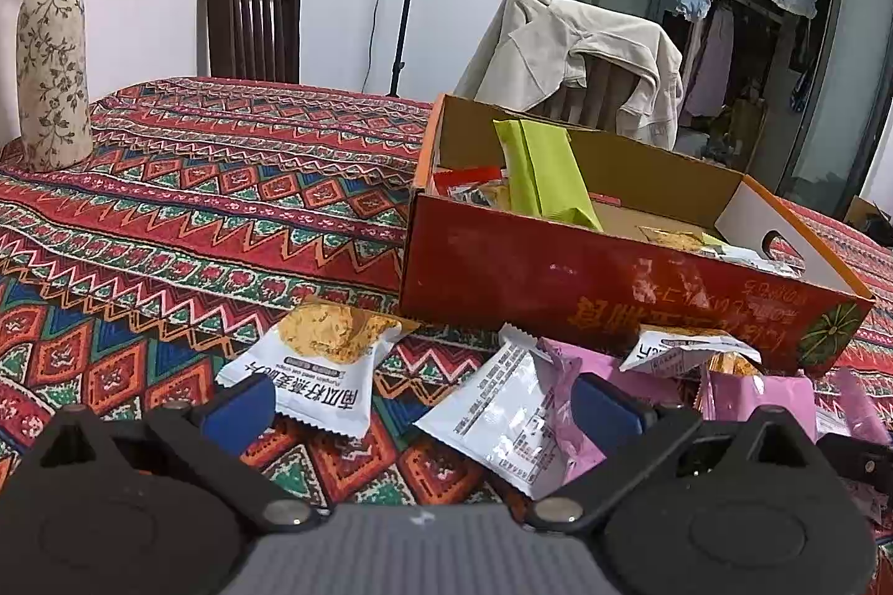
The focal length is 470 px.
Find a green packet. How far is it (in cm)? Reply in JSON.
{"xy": [543, 171], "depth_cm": 25.1}
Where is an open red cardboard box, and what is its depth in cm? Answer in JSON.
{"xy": [584, 277], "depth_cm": 21.7}
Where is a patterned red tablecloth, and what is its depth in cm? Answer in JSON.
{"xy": [180, 196], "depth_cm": 31.2}
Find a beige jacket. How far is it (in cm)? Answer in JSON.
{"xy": [578, 47], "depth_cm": 104.9}
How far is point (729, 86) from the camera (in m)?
3.023
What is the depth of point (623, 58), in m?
1.036
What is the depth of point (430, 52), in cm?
172.6
